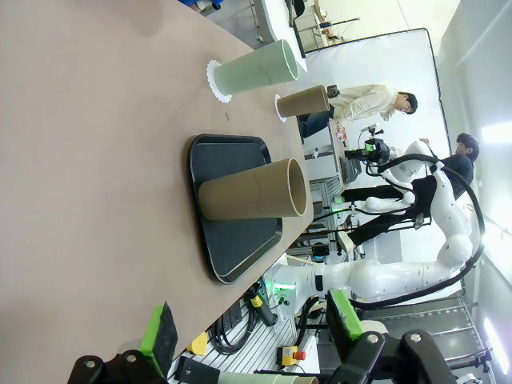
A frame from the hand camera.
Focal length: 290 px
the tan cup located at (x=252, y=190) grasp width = 7.5 cm
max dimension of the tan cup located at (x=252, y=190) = 17.6 cm
